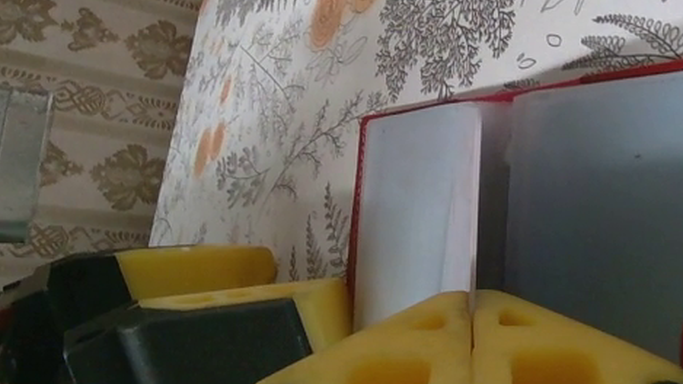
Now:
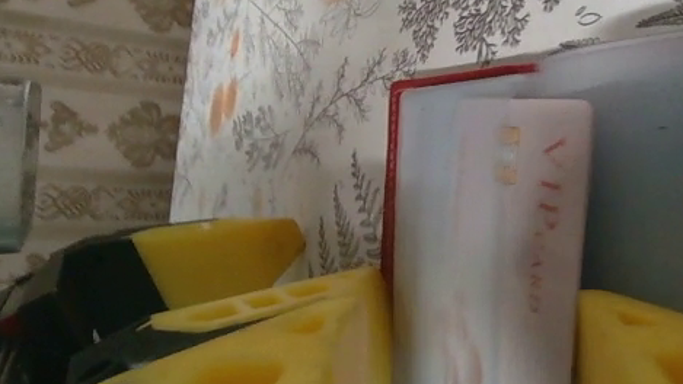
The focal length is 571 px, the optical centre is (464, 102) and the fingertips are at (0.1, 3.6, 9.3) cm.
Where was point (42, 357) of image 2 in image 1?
[28, 349]
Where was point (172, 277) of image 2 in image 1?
[150, 291]
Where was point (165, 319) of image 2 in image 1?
[152, 302]
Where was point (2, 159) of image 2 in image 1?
[26, 156]
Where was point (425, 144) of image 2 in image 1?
[389, 168]
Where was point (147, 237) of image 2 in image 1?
[130, 255]
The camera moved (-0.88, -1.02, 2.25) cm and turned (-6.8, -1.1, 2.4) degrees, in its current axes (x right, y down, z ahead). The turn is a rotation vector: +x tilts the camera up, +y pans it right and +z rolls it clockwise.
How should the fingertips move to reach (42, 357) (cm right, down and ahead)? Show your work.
Match in image 1: (28, 349)
Lens distortion: small
Corrected for the turn = (28, 349) rotated by (6.8, 1.1, -2.4) degrees = (72, 286)
Disparity in y = 286 - 357 = -71 px
Pixels from centre = 286 - 102 = 184 px
Depth = (focal length * move down - pixels from centre * move ahead) / disparity = (571 * (-1.02) - 184 * 2.25) / (-71) = (-582.42 - 414) / (-71) = -996.42 / (-71) = 14.0 cm
Right of the camera ~ -10.5 cm
Down from the camera ~ 6.3 cm
Offset = (right, down, depth) - fingertips = (-10.5, 6.3, 14.0) - (0.1, 3.6, 9.3) = (-10.6, 2.7, 4.7) cm
Between the fingers? no
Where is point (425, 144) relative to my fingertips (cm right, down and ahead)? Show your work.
Match in image 1: (389, 168)
Lens distortion: small
Corrected for the turn = (389, 168) rotated by (6.8, 1.1, -2.4) degrees = (402, 103)
Disparity in y = 103 - 144 = -41 px
Pixels from centre = 103 - 102 = 1 px
Depth = (focal length * move down - pixels from centre * move ahead) / disparity = (571 * (-1.02) - 1 * 2.25) / (-41) = (-582.42 - 2.25) / (-41) = -584.67 / (-41) = 14.3 cm
Right of the camera = (x - centre x) * depth / focal length = (425 - 464) * 14.3 / 571 = -1.0 cm
Down from the camera = (y - centre y) * depth / focal length = (144 - 102) * 14.3 / 571 = 1.1 cm
Offset = (right, down, depth) - fingertips = (-1.0, 1.1, 14.3) - (0.1, 3.6, 9.3) = (-1.1, -2.5, 5.0) cm
Between the fingers? no
